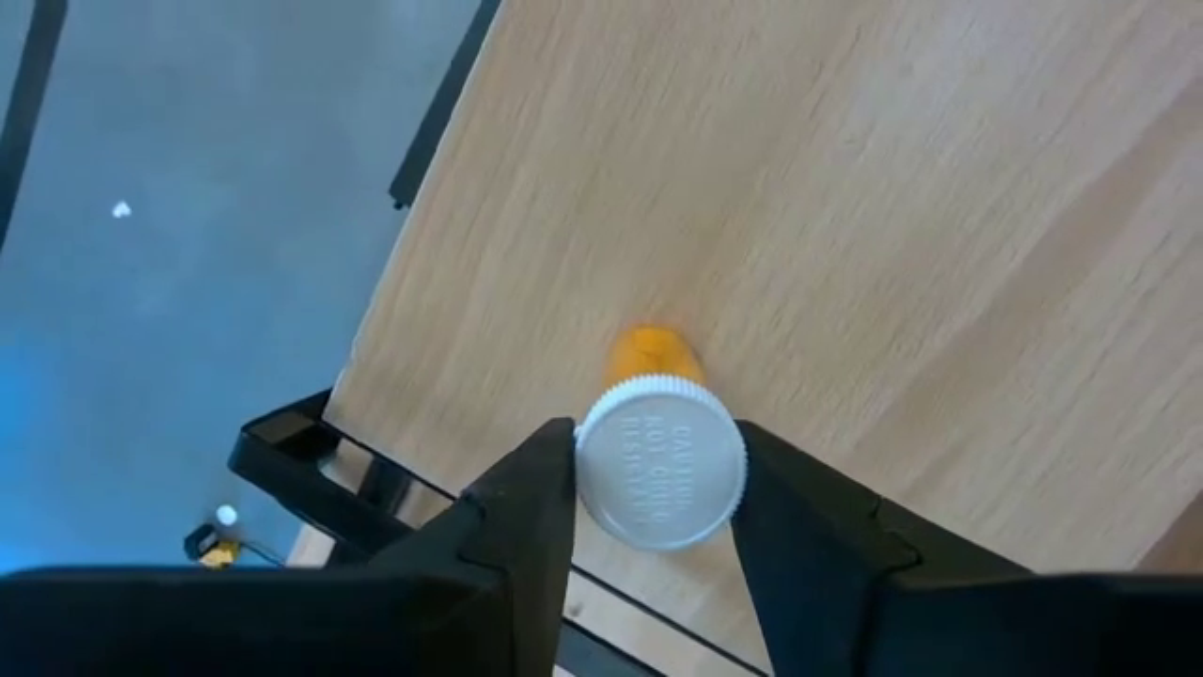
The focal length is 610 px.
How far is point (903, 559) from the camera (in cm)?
6.1
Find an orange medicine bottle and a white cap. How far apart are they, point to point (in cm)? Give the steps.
Orange medicine bottle: pixel (653, 352), depth ~ 13.6 cm
White cap: pixel (658, 463), depth ~ 8.7 cm
Gap in the image plane ~ 1.5 cm
Depth gap = 13.6 - 8.7 = 4.9 cm
Distance = sqrt(gap in the image plane**2 + depth gap**2) = sqrt(1.5**2 + 4.9**2) = 5.1 cm
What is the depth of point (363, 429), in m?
0.162
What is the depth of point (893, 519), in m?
0.070
